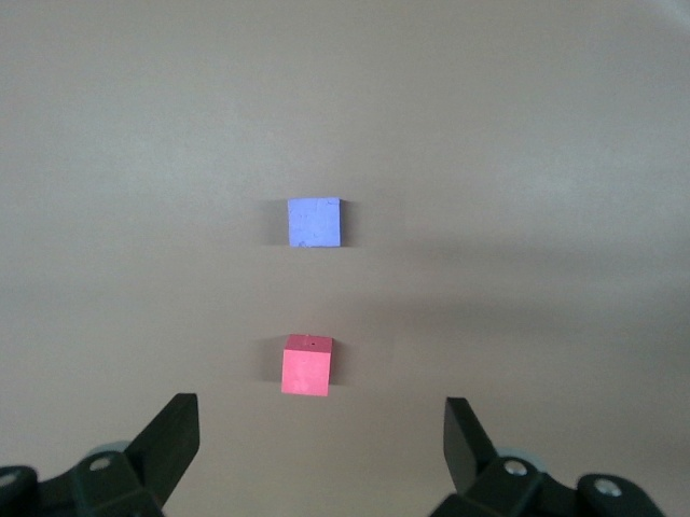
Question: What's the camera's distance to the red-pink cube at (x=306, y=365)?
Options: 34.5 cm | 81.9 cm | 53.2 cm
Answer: 53.2 cm

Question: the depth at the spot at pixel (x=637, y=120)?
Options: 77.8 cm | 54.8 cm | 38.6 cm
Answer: 54.8 cm

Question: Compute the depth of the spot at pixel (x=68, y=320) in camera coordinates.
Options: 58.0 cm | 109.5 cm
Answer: 58.0 cm

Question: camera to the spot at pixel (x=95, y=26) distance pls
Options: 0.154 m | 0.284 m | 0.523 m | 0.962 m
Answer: 0.523 m

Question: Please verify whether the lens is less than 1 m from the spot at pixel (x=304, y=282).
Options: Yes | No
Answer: Yes

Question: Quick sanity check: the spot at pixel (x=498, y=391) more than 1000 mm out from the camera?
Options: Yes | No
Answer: No

